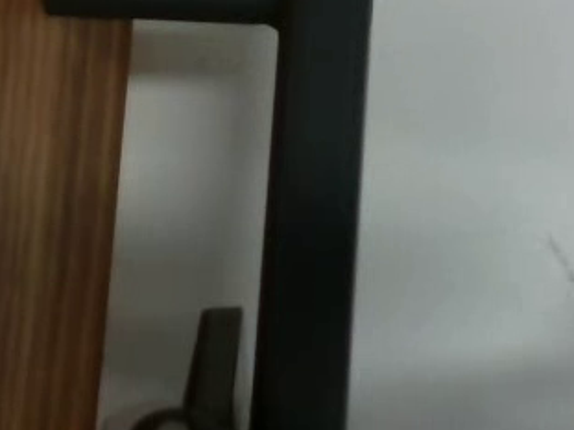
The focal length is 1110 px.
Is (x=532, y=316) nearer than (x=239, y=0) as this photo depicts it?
No

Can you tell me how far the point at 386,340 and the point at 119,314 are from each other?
56 mm

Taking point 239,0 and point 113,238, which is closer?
point 239,0

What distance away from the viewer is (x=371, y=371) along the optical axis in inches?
8.87

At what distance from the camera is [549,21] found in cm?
23.1

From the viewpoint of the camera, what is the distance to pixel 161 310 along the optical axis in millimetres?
234

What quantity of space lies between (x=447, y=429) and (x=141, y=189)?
0.081m

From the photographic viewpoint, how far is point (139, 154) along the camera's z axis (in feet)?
0.786

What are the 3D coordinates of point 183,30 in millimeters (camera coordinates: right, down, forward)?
(-22, -40, 242)

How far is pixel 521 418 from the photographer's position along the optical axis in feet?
0.720

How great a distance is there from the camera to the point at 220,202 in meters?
0.235

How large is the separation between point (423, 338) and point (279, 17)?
7.6cm

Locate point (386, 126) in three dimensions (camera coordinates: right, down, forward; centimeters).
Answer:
(2.1, -1.9, 23.2)

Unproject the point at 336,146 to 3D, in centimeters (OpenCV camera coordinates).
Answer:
(0.8, -1.1, 17.7)

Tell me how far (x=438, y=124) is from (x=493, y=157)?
0.013 meters

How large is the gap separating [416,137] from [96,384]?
0.274ft

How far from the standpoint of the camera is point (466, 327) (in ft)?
0.734

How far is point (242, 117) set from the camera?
238 millimetres

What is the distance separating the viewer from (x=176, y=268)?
0.235 meters
